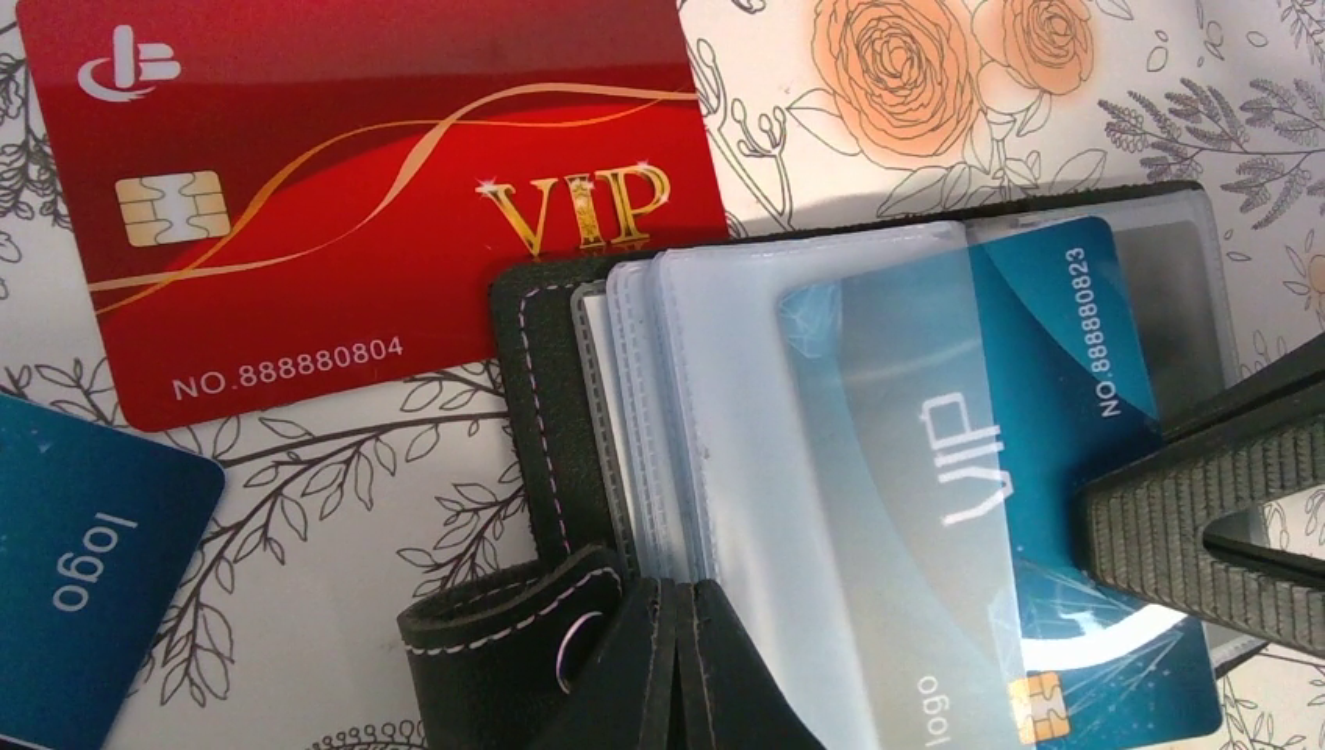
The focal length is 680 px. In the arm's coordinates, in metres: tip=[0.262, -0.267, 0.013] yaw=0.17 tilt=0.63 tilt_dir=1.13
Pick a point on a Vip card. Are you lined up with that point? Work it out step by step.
Vip card: at (342, 152)
Where the gripper would land if lowered straight down: (657, 602)
Offset right in the image ~ -0.045 m
Offset up in the image ~ 0.064 m
Image right, in the arm's axes = (cos(yaw), sin(yaw)) = (cos(0.17), sin(0.17)) = (0.986, 0.169)
Image up, in the arm's axes = (-sin(yaw), cos(yaw)) = (-0.169, 0.986)
Move = offset right * image right + offset up * image up = -0.045 * (0.986, 0.169) + 0.064 * (-0.169, 0.986) = (-0.055, 0.055) m
Target = tip + move = (0.262, -0.267) + (-0.055, 0.055) = (0.207, -0.212) m
Distance to move = sqrt((-0.055)**2 + 0.055**2) = 0.078 m
Lined up (within 0.02 m)? 0.078 >= 0.02, so no
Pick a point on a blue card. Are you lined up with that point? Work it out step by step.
Blue card: at (108, 496)
Where the gripper would land if lowered straight down: (657, 602)
Offset right in the image ~ -0.069 m
Offset up in the image ~ 0.019 m
Image right, in the arm's axes = (cos(yaw), sin(yaw)) = (cos(0.17), sin(0.17)) = (0.986, 0.169)
Image up, in the arm's axes = (-sin(yaw), cos(yaw)) = (-0.169, 0.986)
Move = offset right * image right + offset up * image up = -0.069 * (0.986, 0.169) + 0.019 * (-0.169, 0.986) = (-0.071, 0.007) m
Target = tip + move = (0.262, -0.267) + (-0.071, 0.007) = (0.191, -0.260) m
Distance to move = sqrt((-0.071)**2 + 0.007**2) = 0.071 m
Lined up (within 0.02 m)? 0.071 >= 0.02, so no
